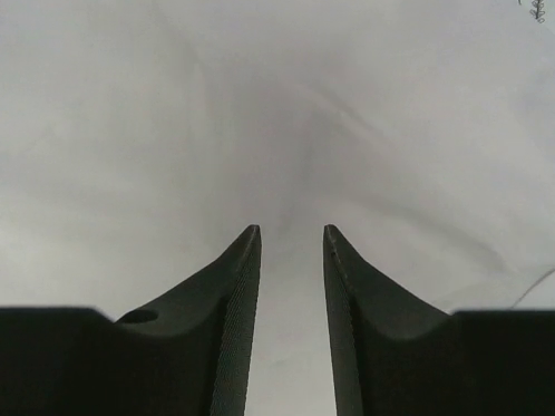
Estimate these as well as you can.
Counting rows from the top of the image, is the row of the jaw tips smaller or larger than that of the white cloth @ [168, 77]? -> larger
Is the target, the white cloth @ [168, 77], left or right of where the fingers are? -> left
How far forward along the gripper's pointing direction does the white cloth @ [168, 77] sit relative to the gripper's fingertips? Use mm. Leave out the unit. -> 84
